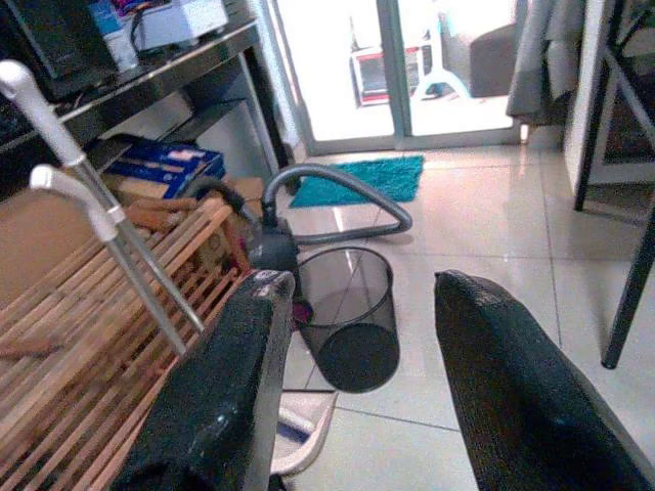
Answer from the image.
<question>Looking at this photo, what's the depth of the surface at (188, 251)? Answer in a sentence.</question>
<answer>From the lens, the surface at (188, 251) is about 30.4 inches away.</answer>
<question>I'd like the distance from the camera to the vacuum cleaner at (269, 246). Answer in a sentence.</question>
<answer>Looking through the camera, the vacuum cleaner at (269, 246) is about 39.1 inches away.</answer>
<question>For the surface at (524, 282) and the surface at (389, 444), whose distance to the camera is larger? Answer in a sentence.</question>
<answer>Measured from the camera, the farther of the surface at (524, 282) and the surface at (389, 444) is the surface at (524, 282).</answer>
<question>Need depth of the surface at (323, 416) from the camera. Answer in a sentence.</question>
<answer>The surface at (323, 416) sits 35.0 inches from the camera.</answer>
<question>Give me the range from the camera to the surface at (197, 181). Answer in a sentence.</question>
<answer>The depth of the surface at (197, 181) is 39.2 inches.</answer>
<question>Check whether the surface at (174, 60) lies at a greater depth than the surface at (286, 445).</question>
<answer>yes</answer>
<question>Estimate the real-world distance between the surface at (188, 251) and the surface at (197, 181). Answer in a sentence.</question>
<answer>distance from the surface at (188, 251) to the surface at (197, 181) is roughly 11.1 inches</answer>
